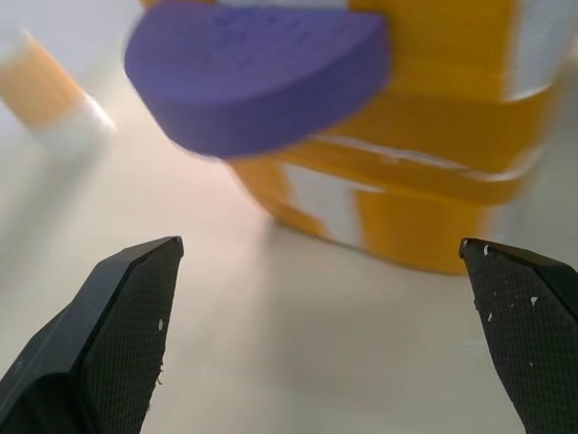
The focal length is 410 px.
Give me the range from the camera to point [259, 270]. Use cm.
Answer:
26.5
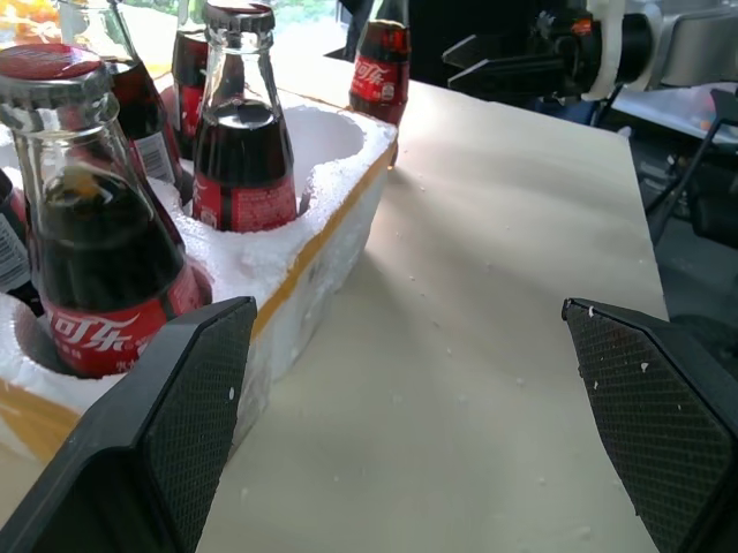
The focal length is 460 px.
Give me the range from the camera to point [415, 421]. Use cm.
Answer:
25.6
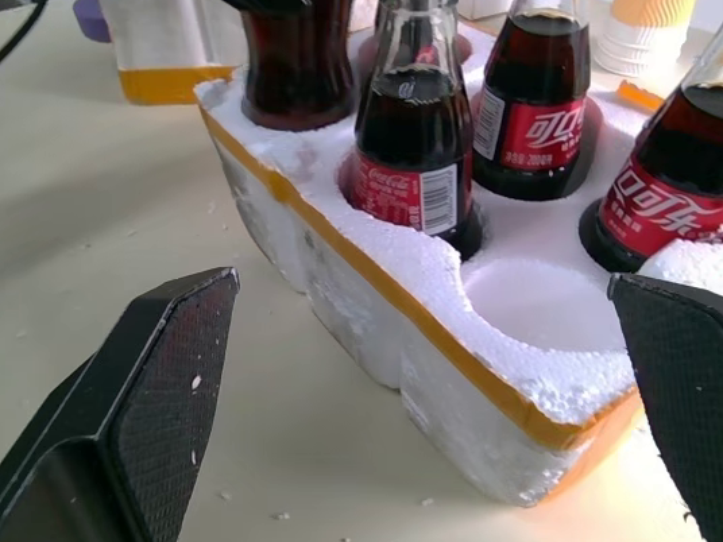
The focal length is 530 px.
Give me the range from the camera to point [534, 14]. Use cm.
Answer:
22.1
